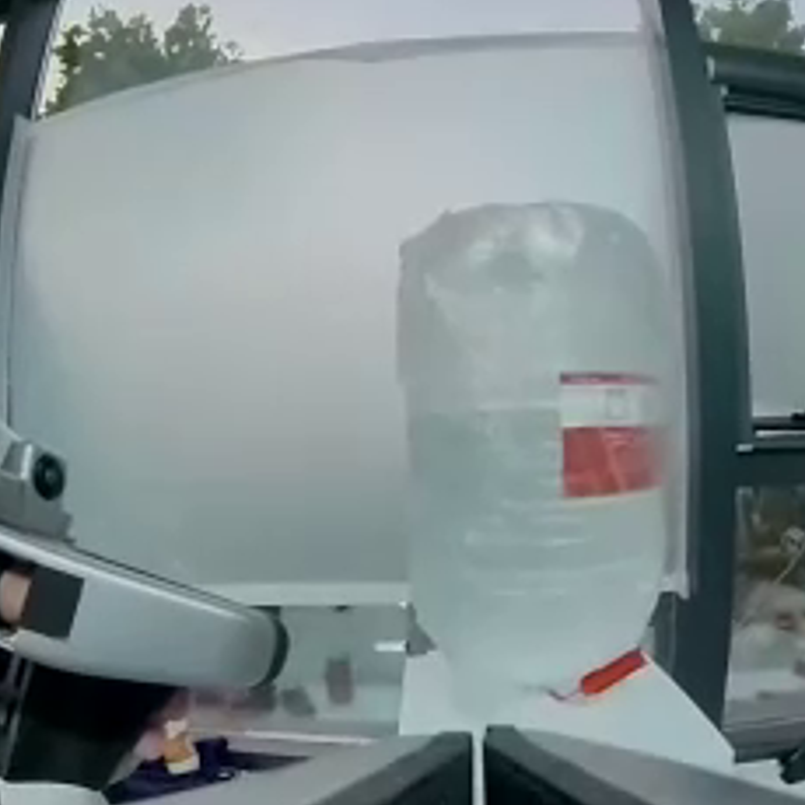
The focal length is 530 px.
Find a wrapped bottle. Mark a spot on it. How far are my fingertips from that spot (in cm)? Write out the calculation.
Where the fingertips would meet: pixel (441, 717), depth ≈ 10.7 cm
Wrapped bottle: pixel (544, 393), depth ≈ 41.0 cm
Forward = object depth - fingertip depth = 41.0 - 10.7 = 30.3 cm
Right of the fingertips ≈ 6.2 cm
Down from the fingertips ≈ -11.1 cm
Total distance = sqrt(forward^2 + right^2 + down^2) = sqrt(30.3^2 + 6.2^2 + (-11.1)^2) = 32.9 cm
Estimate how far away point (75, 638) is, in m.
0.117
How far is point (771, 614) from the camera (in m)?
1.179
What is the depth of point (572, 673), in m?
0.455
